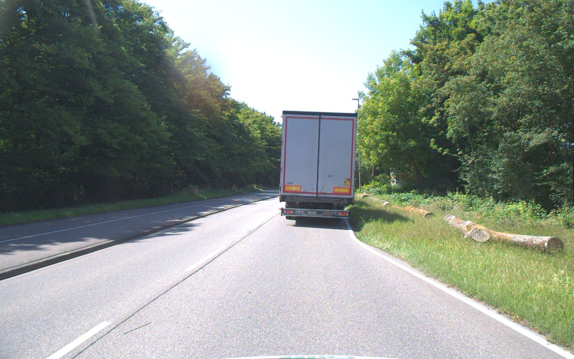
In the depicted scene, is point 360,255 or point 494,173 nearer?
point 360,255

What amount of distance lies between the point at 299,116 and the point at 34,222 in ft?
32.1

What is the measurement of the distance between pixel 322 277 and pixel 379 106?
1135 inches

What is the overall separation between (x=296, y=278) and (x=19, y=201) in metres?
22.1

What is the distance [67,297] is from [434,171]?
31345mm

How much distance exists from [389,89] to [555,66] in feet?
52.9

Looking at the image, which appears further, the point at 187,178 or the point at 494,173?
the point at 187,178

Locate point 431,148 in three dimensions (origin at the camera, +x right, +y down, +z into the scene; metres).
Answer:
(9.98, -1.92, 34.46)

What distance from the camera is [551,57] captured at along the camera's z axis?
18930mm

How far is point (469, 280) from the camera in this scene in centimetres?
684

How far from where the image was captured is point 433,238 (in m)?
11.5

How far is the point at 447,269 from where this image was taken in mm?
7628

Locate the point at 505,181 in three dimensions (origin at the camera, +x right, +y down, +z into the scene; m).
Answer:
(11.24, 0.23, 25.35)

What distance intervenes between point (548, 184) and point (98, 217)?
19.0m

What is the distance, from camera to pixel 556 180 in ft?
67.3

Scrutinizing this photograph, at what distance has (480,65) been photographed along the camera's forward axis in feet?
73.0

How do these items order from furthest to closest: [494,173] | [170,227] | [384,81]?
1. [384,81]
2. [494,173]
3. [170,227]

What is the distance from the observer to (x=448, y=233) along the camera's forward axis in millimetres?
12729

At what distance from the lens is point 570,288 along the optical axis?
579cm

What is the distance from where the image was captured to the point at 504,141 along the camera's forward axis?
23292mm

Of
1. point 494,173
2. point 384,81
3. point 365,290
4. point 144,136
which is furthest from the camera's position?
point 384,81

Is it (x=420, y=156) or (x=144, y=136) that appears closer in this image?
(x=144, y=136)

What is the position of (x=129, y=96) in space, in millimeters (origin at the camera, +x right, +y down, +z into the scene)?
(-8486, -3978, 25233)
